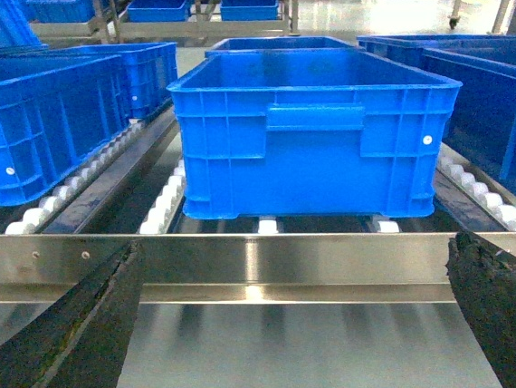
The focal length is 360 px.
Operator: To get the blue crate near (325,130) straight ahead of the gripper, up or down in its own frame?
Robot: down
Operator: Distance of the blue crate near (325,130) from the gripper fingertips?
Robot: approx. 314 millimeters
